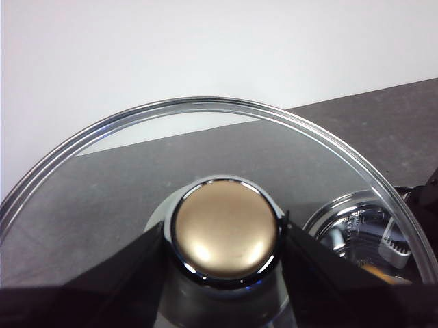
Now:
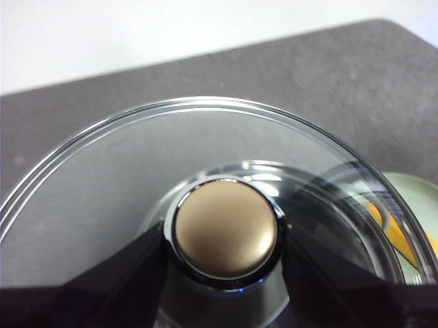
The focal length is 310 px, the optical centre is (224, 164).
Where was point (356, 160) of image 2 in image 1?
out of view
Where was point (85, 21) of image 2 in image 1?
[251, 73]
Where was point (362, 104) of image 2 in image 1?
out of view
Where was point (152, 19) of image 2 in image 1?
[304, 69]
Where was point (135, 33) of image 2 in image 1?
[288, 81]
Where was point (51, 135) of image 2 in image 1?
[217, 159]
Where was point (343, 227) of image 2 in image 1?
out of view
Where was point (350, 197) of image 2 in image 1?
out of view
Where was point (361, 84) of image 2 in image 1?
out of view
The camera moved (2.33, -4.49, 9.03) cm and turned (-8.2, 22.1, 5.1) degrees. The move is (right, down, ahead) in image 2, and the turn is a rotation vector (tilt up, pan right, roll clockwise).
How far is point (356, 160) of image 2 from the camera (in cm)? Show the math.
Match in image 1: out of view, so can't triangulate
Depth ~ 17.5 cm
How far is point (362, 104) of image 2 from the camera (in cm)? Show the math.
Match in image 1: out of view, so can't triangulate
Depth ~ 65.4 cm
